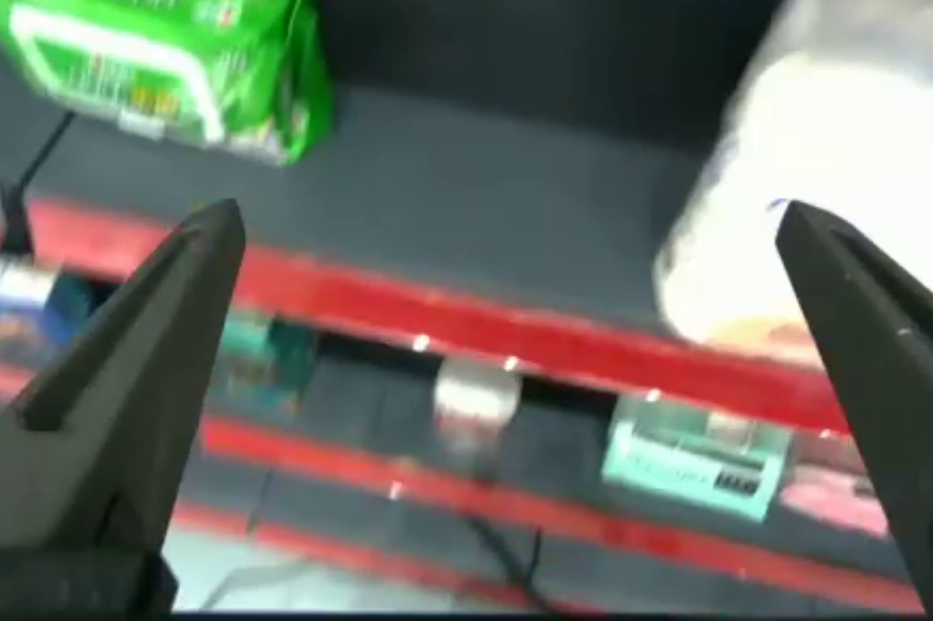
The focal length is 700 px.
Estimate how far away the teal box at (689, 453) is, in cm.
70.4
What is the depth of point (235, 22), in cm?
34.8
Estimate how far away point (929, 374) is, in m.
0.087
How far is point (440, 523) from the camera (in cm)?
101.4
